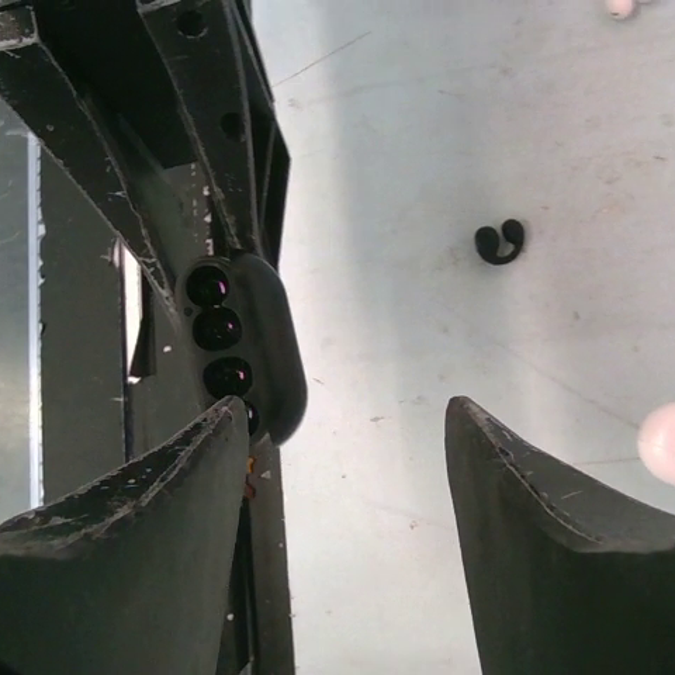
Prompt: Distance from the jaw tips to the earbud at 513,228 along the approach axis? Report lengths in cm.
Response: approximately 16.7 cm

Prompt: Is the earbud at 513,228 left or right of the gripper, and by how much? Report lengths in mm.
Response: 89 mm to the right

